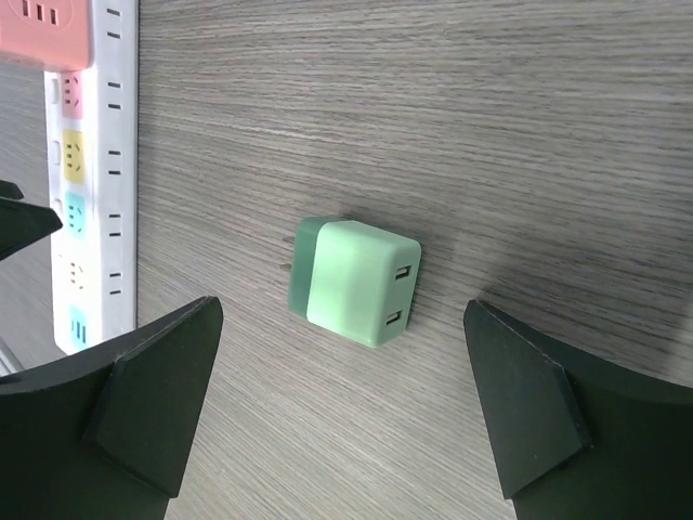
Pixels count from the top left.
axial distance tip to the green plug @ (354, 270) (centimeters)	1.2
